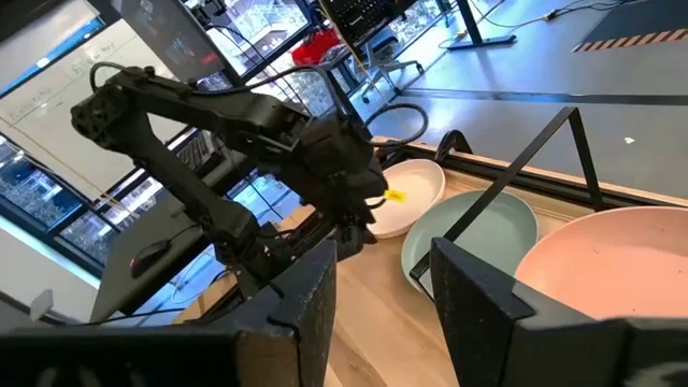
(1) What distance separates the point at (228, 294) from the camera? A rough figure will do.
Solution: ~28 inches
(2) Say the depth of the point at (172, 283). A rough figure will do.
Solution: ~37 inches
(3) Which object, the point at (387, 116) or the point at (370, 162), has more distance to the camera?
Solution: the point at (387, 116)
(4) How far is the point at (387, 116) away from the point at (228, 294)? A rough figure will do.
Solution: ~112 inches
